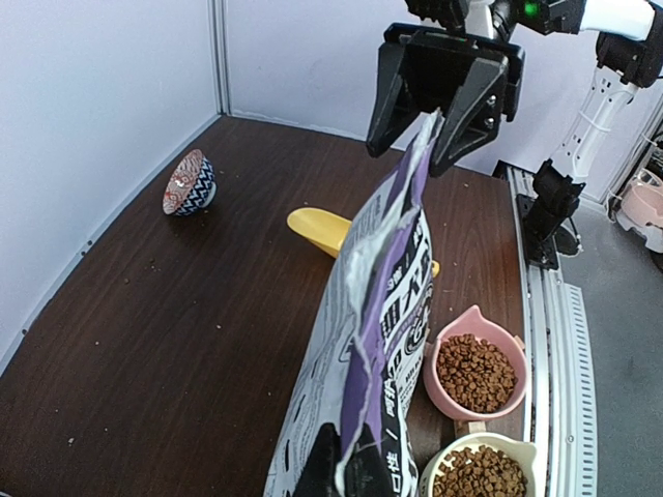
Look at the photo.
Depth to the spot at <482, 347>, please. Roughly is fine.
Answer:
400 mm
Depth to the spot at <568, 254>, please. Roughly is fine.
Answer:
575 mm
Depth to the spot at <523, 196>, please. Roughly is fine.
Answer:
670 mm
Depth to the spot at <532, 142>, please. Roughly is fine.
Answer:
693 mm
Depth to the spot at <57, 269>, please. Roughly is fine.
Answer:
449 mm
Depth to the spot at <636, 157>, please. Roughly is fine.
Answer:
582 mm
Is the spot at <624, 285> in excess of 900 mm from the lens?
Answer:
no
